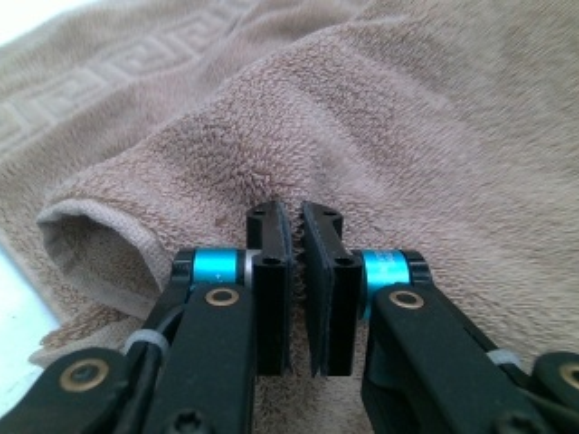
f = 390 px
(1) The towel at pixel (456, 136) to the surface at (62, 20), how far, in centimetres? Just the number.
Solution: 26.2
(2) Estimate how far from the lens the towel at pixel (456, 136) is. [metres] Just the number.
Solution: 0.181
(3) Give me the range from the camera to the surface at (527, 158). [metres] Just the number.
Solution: 0.183
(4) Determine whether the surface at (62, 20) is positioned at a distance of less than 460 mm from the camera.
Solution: Yep
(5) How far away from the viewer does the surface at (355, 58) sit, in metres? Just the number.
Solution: 0.172
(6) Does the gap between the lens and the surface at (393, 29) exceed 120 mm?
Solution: Yep
